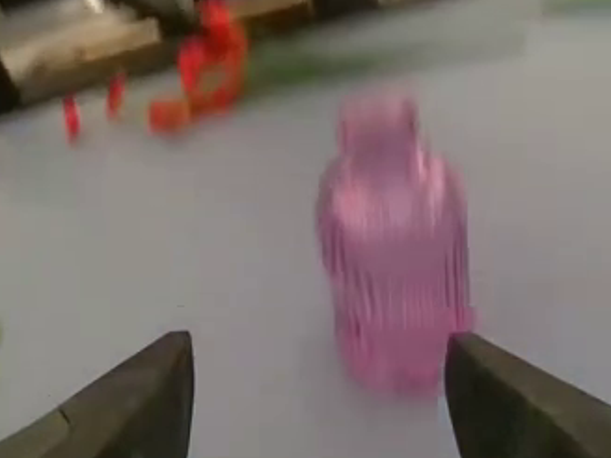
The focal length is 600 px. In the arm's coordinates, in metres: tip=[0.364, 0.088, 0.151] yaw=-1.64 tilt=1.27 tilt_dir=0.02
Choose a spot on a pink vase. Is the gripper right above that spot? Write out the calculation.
Pink vase: at (395, 274)
Going straight down, the gripper lands: below the image
Gap right in the image ≈ 0.019 m
Gap up in the image ≈ 0.099 m
Image right, in the arm's axes = (cos(yaw), sin(yaw)) = (cos(-1.64), sin(-1.64)) = (-0.069, -0.998)
Image up, in the arm's axes = (-sin(yaw), cos(yaw)) = (0.998, -0.069)
Move = gap right × image right + gap up × image up = 0.019 × (-0.069, -0.998) + 0.099 × (0.998, -0.069) = (0.097, -0.026) m
Target = tip + move = (0.364, 0.088) + (0.097, -0.026) = (0.461, 0.062) m
Distance to move = √(0.097² + (-0.026)²) = 0.100 m
Lined up (within 0.02 m)? 0.100 ≥ 0.02, so no
